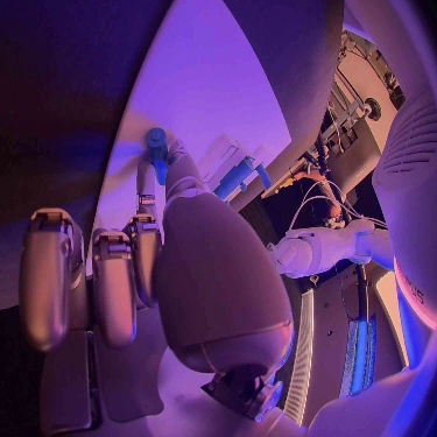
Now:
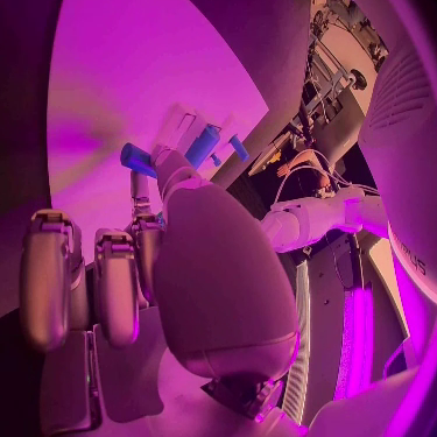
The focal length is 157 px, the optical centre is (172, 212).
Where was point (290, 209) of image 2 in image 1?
[304, 237]
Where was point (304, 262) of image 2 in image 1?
[310, 291]
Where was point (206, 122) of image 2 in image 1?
[245, 154]
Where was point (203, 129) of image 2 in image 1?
[241, 160]
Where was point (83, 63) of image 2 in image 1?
[162, 88]
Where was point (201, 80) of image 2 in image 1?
[245, 117]
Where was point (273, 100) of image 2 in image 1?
[296, 132]
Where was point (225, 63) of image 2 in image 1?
[266, 103]
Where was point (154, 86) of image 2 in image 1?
[210, 119]
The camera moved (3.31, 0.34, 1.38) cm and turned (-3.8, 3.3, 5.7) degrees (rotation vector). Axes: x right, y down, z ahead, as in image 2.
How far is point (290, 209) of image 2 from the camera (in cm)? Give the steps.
Match in image 1: (304, 237)
Lens distortion: too large to triangulate
Depth by eye ≈ 35.4 cm
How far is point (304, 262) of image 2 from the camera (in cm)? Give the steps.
Match in image 1: (310, 291)
Lens distortion: too large to triangulate
Depth by eye ≈ 236.7 cm
